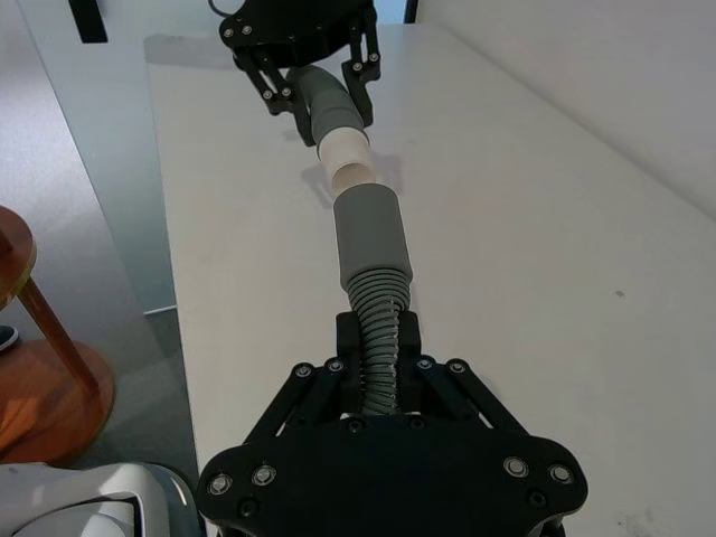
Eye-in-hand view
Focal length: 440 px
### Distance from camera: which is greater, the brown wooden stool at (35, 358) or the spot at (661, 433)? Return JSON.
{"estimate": "brown wooden stool at (35, 358)"}

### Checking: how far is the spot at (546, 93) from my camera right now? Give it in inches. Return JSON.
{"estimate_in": 21.2}

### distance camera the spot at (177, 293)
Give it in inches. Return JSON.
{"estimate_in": 11.8}

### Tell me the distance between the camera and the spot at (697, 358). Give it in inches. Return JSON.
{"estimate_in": 11.1}

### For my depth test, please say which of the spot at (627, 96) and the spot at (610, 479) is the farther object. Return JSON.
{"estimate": "spot at (627, 96)"}

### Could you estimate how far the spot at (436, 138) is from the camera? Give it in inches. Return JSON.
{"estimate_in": 18.5}

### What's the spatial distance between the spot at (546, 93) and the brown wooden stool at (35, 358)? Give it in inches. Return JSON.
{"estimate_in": 43.3}

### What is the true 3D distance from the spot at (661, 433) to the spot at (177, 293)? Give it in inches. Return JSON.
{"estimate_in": 12.3}

